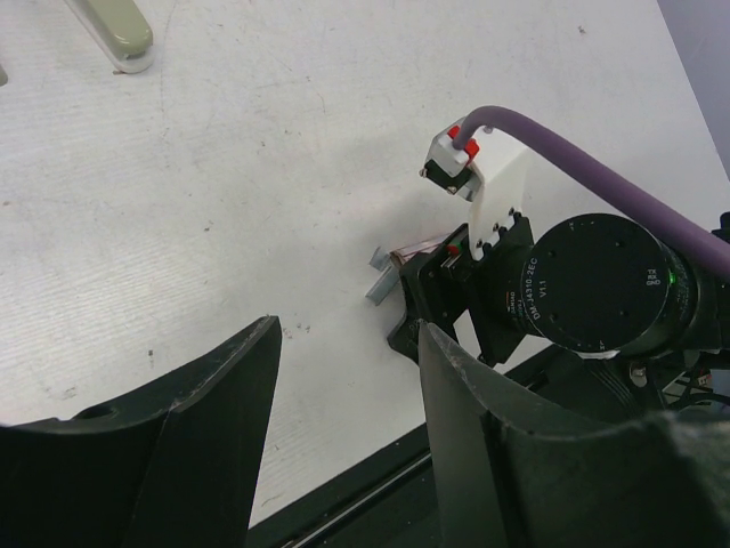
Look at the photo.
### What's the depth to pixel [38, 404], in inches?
11.0 in.

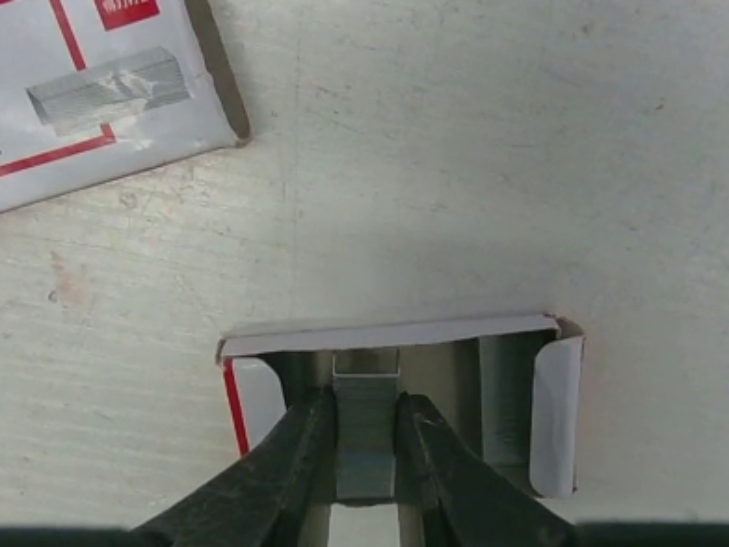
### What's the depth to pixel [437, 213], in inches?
5.5 in.

